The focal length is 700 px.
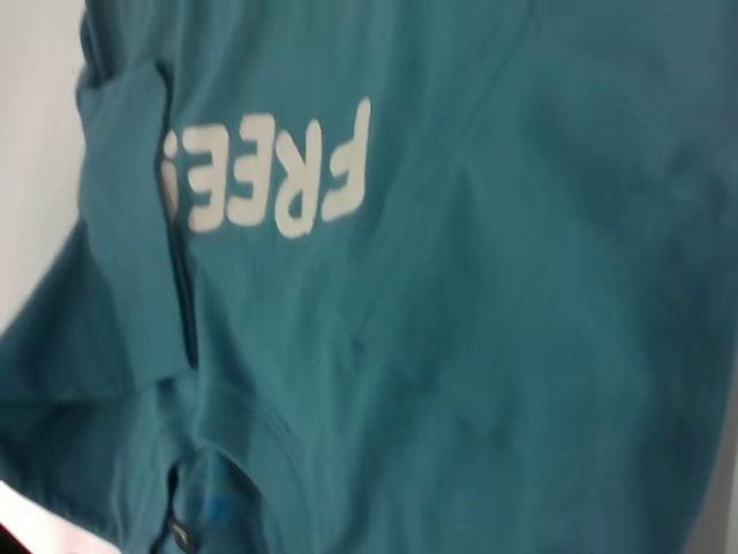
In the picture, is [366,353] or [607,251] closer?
[607,251]

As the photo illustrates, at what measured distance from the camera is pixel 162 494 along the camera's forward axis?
36.5cm

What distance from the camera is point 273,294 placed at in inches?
12.73

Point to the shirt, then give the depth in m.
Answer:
[484,347], 0.230 m

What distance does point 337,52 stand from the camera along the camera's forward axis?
0.307m

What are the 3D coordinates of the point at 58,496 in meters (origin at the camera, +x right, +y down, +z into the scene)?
(-0.193, 0.132, 0.428)

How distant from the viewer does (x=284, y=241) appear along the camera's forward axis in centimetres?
32.4

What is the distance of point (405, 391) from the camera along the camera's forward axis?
9.94 inches

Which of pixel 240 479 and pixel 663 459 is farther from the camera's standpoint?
pixel 240 479

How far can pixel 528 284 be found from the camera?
0.219 m

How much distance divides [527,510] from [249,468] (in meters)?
0.143

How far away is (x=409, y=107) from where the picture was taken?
0.875ft

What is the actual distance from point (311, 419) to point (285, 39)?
17.9cm

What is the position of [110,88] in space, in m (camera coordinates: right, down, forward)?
(-0.167, -0.121, 0.445)

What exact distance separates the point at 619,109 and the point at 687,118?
0.77 inches

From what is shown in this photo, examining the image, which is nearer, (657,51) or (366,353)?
(657,51)

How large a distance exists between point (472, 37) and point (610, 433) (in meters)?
0.142

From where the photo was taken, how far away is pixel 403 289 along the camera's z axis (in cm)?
25.7
